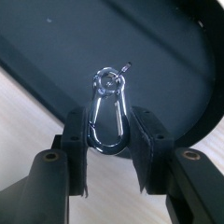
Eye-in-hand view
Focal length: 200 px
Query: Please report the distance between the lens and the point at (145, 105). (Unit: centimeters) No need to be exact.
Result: Approximately 19 centimeters.
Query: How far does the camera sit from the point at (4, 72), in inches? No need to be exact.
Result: Depth: 7 inches.
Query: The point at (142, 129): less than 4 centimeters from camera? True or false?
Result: false
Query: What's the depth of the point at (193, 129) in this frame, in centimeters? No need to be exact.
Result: It's roughly 19 centimeters from the lens.
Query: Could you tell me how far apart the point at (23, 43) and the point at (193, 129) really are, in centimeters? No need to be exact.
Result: I'd say 17 centimeters.
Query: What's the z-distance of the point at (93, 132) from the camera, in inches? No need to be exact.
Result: The depth is 4 inches.
